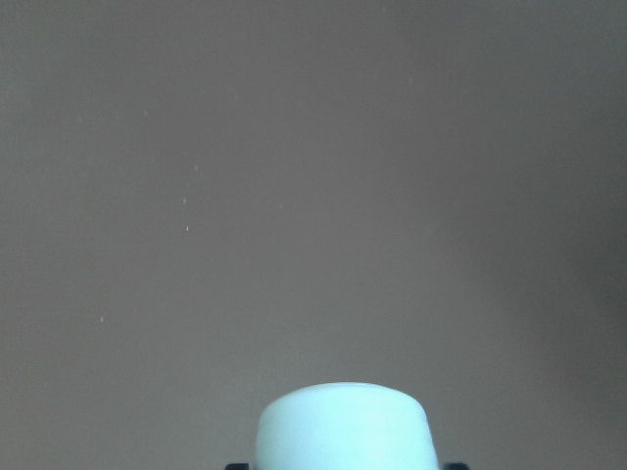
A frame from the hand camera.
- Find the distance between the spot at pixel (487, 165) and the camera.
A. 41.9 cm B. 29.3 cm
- B
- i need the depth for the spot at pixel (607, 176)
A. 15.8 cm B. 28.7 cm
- B
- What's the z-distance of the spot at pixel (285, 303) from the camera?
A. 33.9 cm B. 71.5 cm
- A
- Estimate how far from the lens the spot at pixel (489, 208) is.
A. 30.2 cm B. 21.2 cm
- A
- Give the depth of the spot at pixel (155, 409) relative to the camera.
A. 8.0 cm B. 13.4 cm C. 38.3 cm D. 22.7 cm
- C
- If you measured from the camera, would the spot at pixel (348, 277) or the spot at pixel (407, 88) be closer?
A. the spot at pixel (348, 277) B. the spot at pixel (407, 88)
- B
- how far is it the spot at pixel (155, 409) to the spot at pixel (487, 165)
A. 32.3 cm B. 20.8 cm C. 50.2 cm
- A
